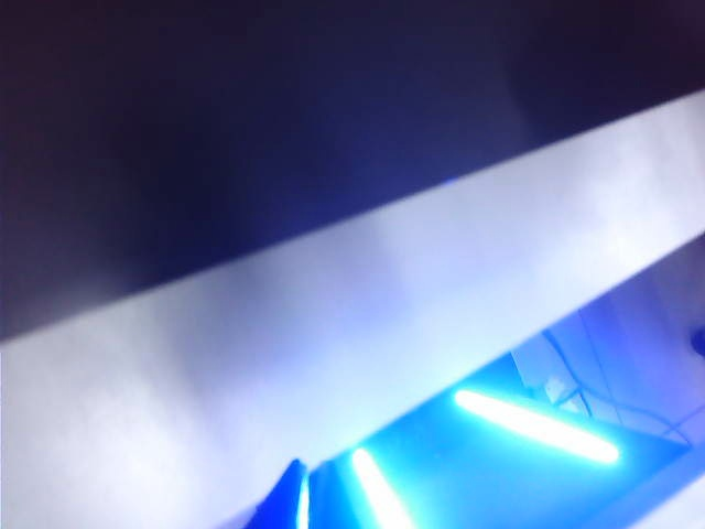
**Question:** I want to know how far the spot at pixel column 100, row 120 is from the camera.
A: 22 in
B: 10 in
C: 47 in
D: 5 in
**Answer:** D

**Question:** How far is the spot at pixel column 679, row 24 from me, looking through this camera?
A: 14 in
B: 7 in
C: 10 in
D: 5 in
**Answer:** B

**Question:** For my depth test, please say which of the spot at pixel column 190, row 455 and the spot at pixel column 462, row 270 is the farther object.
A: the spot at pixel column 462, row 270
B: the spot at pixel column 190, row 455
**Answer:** A

